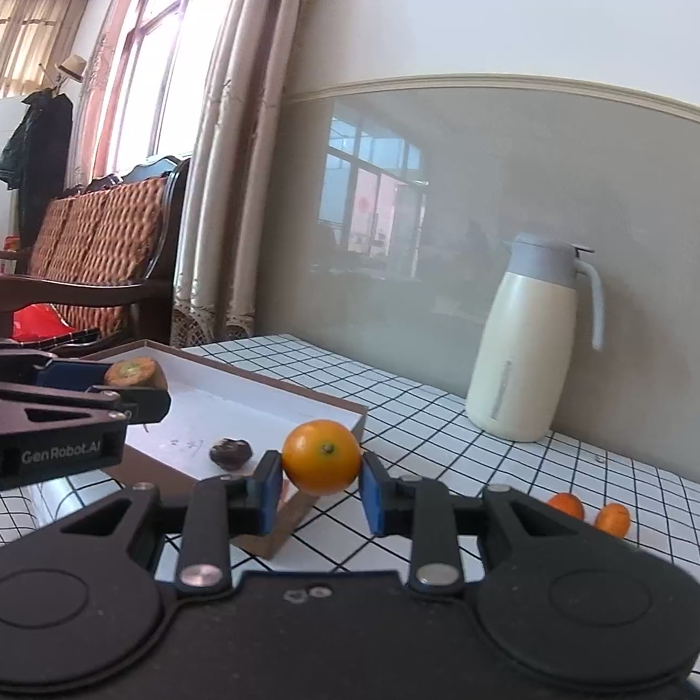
Question: Give your best guess for how wide the orange @ 320,453 is. [cm]
Answer: 2.8

Question: Give the 3D distance separating the orange @ 320,453 and the shallow brown box @ 137,465. [cm]
Answer: 20.8

Question: From the camera's point of view, is the shallow brown box or the orange @ 320,453 farther away?
Answer: shallow brown box

Question: Where along the depth axis is the cream thermos jug, counting from the camera (cm)?
Answer: 46.1

